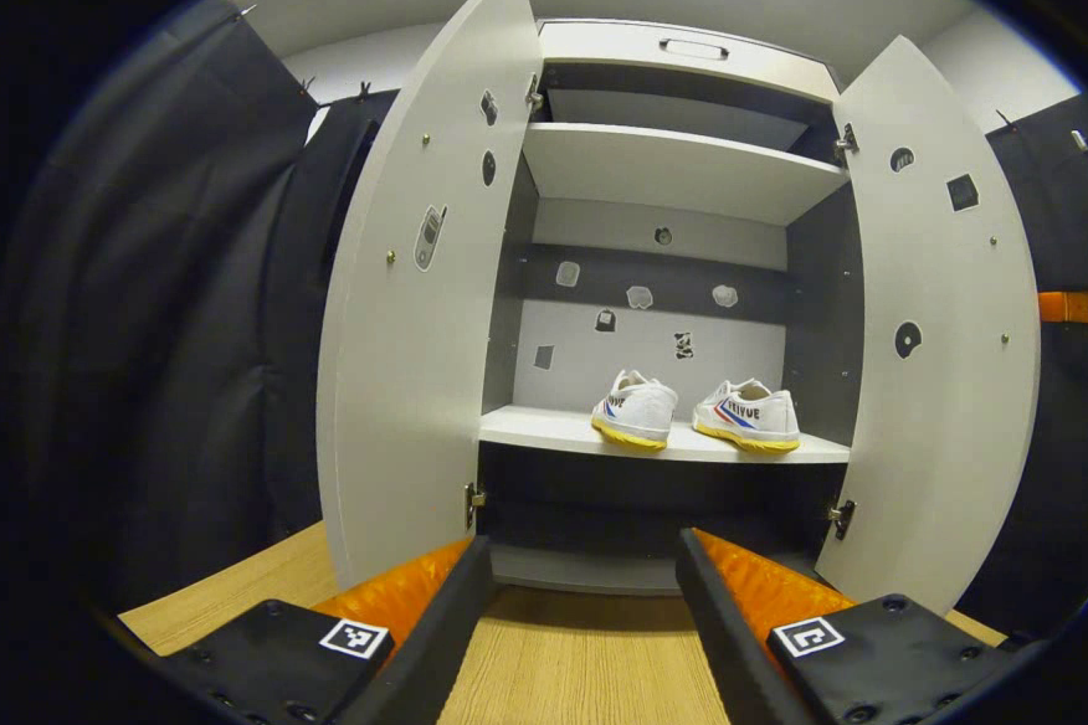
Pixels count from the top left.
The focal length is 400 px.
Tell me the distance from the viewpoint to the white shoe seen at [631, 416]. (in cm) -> 39.6 cm.
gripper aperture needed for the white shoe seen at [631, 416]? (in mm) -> That'd be about 77 mm.
